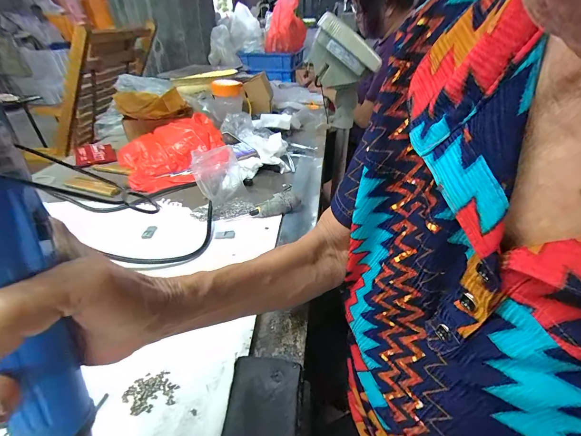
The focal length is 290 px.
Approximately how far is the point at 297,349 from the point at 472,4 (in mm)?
292

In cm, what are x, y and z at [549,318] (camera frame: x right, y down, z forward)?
(12.7, 4.9, 14.2)

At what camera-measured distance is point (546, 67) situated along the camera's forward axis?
0.418 ft

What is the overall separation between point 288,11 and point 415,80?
1.425 m

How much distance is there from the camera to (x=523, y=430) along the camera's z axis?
16.3 cm

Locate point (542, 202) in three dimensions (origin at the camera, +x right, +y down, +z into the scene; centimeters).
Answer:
(12.2, -0.7, 14.1)

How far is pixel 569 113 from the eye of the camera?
127 millimetres

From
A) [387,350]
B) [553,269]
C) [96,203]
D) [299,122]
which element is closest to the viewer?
[553,269]

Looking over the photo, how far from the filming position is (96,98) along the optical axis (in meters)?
1.330

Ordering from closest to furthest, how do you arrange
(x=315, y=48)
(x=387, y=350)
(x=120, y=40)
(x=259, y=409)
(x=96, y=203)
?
1. (x=259, y=409)
2. (x=387, y=350)
3. (x=96, y=203)
4. (x=315, y=48)
5. (x=120, y=40)

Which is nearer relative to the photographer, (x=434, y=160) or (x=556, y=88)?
(x=556, y=88)

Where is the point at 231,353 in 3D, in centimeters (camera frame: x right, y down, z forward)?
(-5.5, 12.7, 27.2)

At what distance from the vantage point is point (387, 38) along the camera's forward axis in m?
1.075

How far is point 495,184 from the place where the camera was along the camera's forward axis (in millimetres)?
145

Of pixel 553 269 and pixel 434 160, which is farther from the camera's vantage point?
pixel 434 160

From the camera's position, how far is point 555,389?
147mm

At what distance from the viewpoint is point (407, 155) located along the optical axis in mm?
219

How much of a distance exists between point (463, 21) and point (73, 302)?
0.824ft

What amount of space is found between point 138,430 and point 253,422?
92 mm

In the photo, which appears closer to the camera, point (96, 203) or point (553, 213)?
point (553, 213)

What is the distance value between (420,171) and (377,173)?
31 millimetres

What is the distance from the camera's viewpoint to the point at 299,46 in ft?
5.086

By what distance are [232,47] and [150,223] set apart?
4.305 feet
